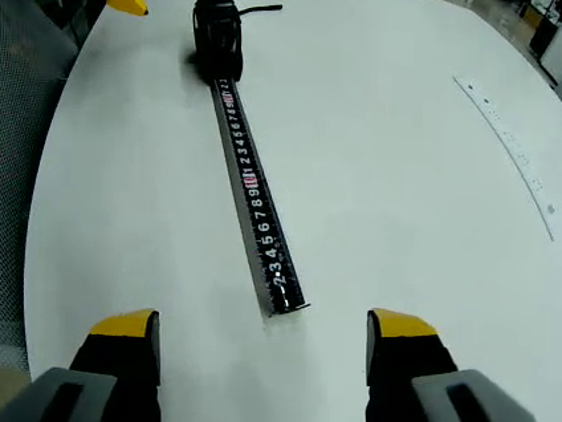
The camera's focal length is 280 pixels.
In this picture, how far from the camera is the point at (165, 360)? I'd estimate 15.9 centimetres.
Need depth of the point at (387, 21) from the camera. It's about 41.6 centimetres away.
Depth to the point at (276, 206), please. That's 22.0 centimetres.
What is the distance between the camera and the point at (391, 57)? Its depth is about 34.9 centimetres.
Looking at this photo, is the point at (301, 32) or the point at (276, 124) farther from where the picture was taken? That's the point at (301, 32).
